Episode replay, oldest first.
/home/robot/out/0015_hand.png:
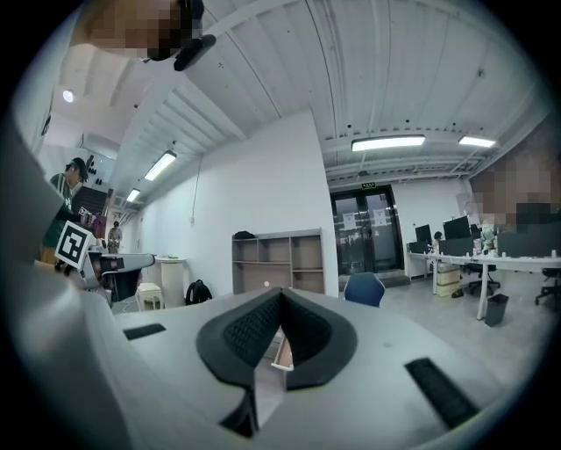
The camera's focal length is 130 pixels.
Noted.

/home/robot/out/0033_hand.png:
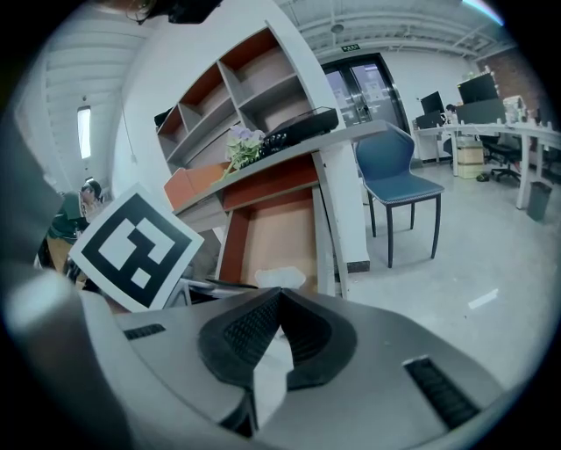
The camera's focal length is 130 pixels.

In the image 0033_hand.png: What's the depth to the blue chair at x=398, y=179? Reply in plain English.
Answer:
The depth of the blue chair at x=398, y=179 is 2.2 feet.
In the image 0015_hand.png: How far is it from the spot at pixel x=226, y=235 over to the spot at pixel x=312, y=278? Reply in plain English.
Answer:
From the spot at pixel x=226, y=235 to the spot at pixel x=312, y=278 it is 3.5 feet.
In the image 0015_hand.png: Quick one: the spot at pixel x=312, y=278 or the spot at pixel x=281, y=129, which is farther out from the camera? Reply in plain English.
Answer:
Of the spot at pixel x=281, y=129 and the spot at pixel x=312, y=278, the more distant from the viewpoint is the spot at pixel x=281, y=129.
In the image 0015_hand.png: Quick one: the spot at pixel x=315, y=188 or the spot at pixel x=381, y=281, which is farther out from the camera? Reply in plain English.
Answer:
For the spot at pixel x=381, y=281 versus the spot at pixel x=315, y=188, the deeper object is the spot at pixel x=381, y=281.
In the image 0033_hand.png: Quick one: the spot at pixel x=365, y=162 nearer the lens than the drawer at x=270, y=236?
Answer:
No.
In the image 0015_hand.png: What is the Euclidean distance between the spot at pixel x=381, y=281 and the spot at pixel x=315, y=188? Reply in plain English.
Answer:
The distance separating the spot at pixel x=381, y=281 and the spot at pixel x=315, y=188 is roughly 10.8 feet.
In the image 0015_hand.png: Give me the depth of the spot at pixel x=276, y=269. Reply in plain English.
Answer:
The spot at pixel x=276, y=269 sits 3.9 feet from the camera.
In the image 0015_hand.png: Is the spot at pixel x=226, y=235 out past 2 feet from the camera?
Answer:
Yes.
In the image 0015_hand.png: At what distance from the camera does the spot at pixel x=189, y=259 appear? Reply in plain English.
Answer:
The estimated depth of the spot at pixel x=189, y=259 from the camera is 5.6 feet.
